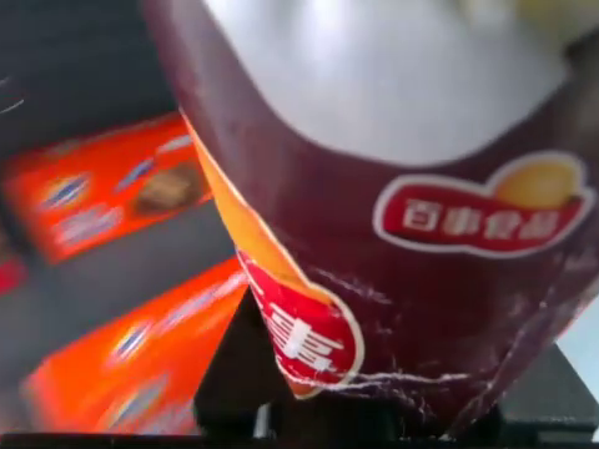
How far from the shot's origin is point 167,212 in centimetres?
46.8

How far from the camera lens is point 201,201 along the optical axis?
0.492 meters

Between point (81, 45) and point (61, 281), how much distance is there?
0.688 ft

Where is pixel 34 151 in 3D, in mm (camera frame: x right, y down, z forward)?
(-233, -65, 386)

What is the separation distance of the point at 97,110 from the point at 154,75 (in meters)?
0.063

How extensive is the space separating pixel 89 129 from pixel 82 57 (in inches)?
2.54

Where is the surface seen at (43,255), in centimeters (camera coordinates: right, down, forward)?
(-23.7, 2.9, 40.5)

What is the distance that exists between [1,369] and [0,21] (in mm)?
261

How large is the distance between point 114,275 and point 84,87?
0.172 meters

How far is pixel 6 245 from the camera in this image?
379 millimetres

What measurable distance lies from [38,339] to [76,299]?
4.4 cm

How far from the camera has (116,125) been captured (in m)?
0.421

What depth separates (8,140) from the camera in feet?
1.213

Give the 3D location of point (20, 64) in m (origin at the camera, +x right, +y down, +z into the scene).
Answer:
(-0.220, -0.127, 0.349)

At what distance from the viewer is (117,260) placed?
419 mm

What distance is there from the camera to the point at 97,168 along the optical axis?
1.312 ft

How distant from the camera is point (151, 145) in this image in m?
0.421

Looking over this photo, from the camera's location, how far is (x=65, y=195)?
15.54 inches
